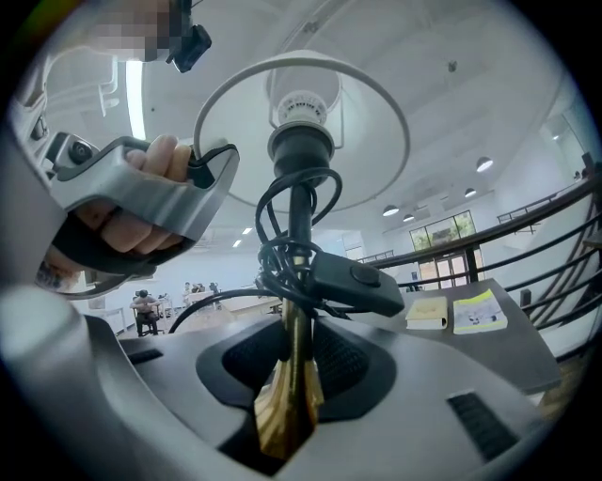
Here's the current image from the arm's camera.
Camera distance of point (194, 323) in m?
~3.50 metres
